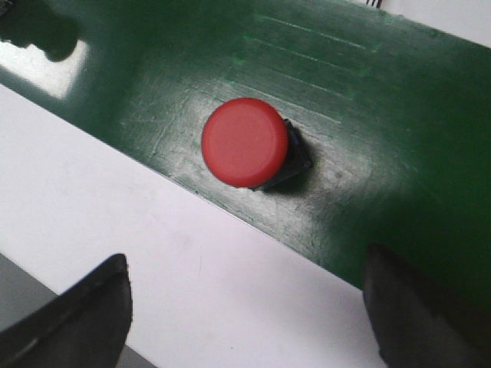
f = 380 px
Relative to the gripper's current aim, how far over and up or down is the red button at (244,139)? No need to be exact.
left: 0 centimetres; up: 3 centimetres
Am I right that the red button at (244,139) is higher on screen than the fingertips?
yes
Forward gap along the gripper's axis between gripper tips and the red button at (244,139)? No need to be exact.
around 5 centimetres
